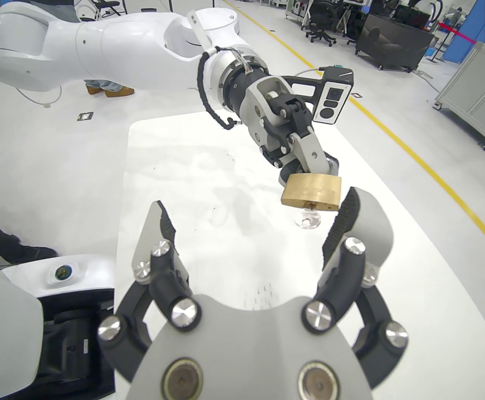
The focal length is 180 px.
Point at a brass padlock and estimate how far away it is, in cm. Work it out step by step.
Location: (305, 191)
Endpoints: (285, 188), (340, 194)
Span in pixels = sqrt((340 - 285)**2 + (194 - 188)**2) = 55 px
Real span ~ 4.5 cm
Distance = focal length * real span / span in pixels = 180 * 4.5 / 55 = 14.7 cm
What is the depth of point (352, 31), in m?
4.138
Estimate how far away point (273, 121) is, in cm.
16.8
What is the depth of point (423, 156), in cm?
175.5
